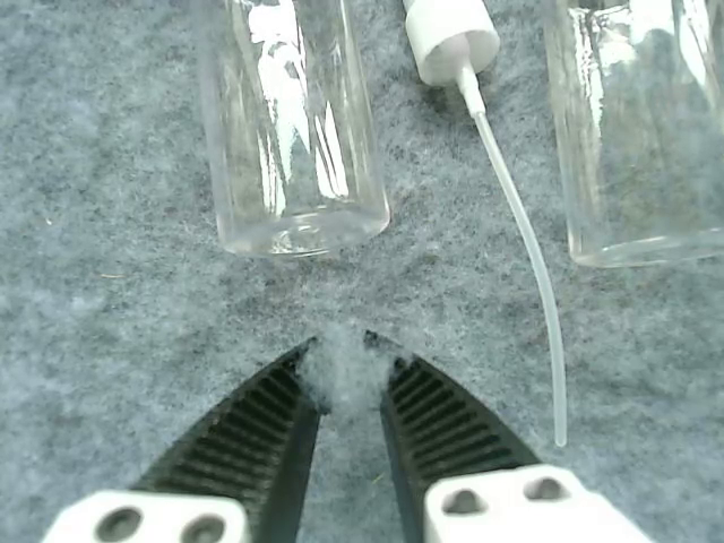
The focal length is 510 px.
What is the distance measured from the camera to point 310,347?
0.122 meters

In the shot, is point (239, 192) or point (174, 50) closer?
point (239, 192)

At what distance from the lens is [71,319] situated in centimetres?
14.5

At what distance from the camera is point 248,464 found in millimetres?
90

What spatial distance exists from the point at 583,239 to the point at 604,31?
0.053m

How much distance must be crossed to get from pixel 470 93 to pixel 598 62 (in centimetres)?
3.3

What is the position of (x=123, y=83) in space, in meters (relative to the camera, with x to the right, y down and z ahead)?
(-0.072, -0.057, 0.156)

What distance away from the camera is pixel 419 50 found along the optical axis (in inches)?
5.54

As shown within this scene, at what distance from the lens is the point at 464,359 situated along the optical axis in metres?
0.140

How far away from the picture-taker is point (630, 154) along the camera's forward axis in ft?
0.430

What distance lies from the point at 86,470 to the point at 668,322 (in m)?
0.162

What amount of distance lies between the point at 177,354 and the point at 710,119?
14.8 centimetres

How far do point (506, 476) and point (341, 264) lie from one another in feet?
0.257

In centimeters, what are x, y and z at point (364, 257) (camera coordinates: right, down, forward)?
(0.1, -0.4, 14.5)

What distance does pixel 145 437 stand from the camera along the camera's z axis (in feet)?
0.457

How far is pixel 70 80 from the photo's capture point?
0.157 metres

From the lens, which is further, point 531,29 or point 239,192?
point 531,29

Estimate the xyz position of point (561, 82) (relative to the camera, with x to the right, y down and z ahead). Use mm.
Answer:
(58, -55, 148)

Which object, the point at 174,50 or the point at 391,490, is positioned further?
the point at 174,50

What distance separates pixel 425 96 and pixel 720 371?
0.111m

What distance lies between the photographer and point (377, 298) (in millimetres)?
143
